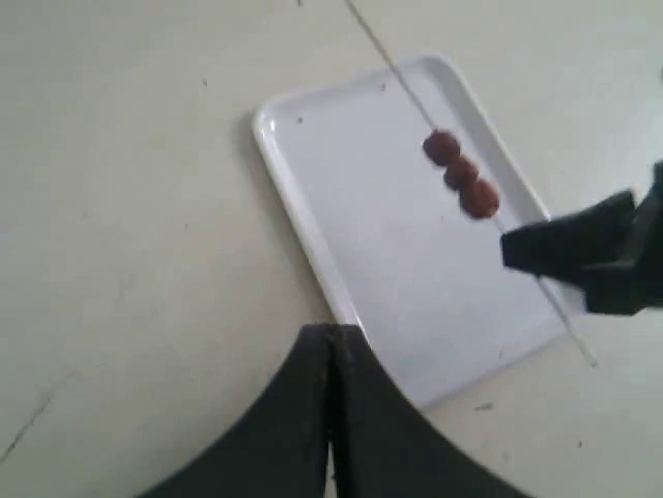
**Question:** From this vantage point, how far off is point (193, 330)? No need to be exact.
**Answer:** 36 cm

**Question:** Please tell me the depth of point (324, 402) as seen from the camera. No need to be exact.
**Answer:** 9 cm

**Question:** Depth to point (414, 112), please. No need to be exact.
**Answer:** 45 cm

